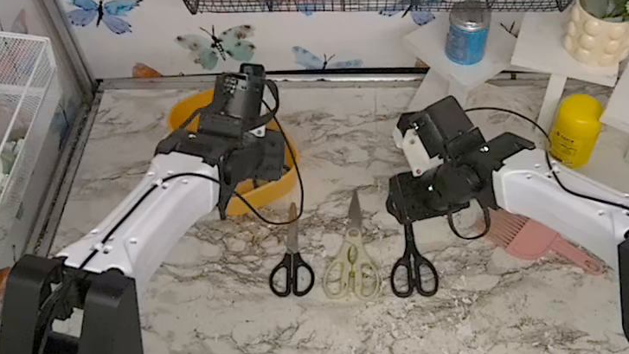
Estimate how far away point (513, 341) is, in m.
0.923
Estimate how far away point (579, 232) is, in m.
0.613
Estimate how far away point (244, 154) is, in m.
0.696
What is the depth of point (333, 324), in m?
0.935
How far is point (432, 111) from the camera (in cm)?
78.1
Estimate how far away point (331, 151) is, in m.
1.141
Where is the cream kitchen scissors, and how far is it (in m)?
(353, 268), 0.983 m
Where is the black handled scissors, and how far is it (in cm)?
(294, 273), 98.3 cm
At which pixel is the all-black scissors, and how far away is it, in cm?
(410, 273), 98.3 cm
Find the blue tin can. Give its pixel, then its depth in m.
(469, 26), 0.985 m
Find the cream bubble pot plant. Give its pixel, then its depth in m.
(600, 33), 0.891 m
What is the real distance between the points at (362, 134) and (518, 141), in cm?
47.3
